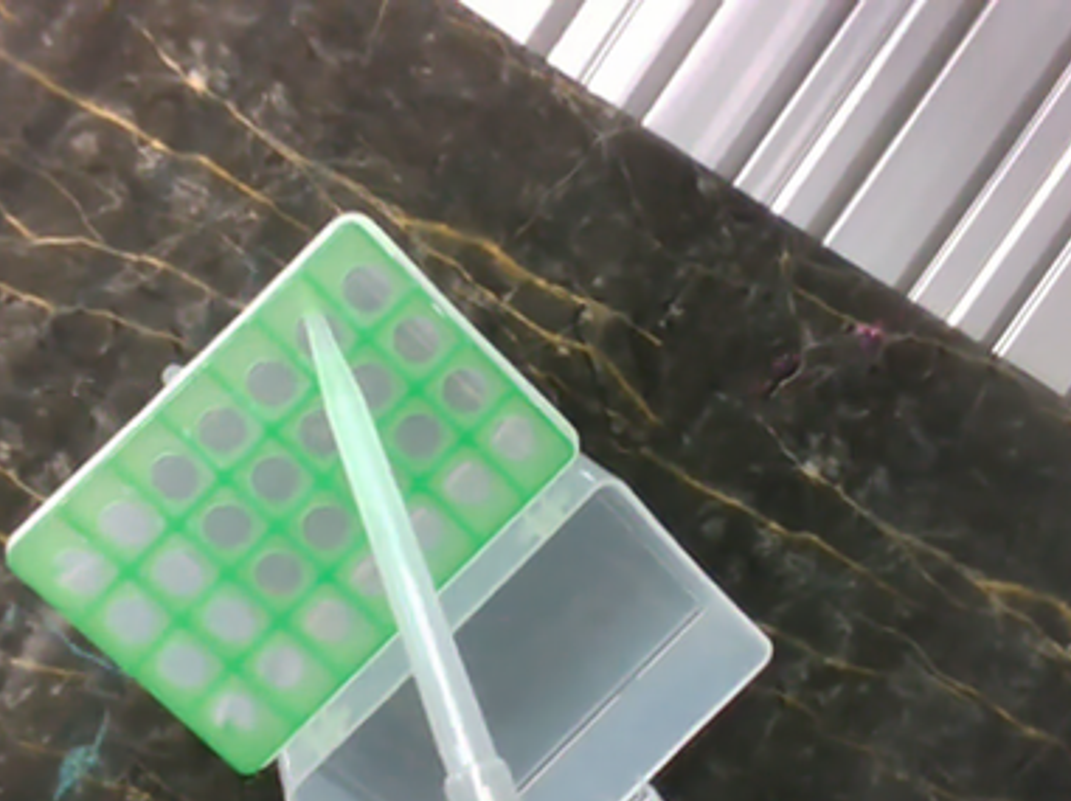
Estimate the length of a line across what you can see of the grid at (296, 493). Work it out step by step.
Physical span ≈ 12.2 cm
Edges: (123, 667), (467, 324)
Apparent span = √((467 − 123)² + (667 − 324)²) = 486 px
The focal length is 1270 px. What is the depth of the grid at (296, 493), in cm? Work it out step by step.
Depth = focal length × physical span ÷ apparent span = 1270 × 12.2 ÷ 486 = 31.9 cm
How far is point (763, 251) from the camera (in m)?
0.461
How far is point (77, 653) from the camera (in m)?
0.450
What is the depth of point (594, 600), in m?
0.466
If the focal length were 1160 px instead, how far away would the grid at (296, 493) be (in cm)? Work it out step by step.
Depth = focal length × physical span ÷ apparent span = 1160 × 12.2 ÷ 486 = 29.1 cm
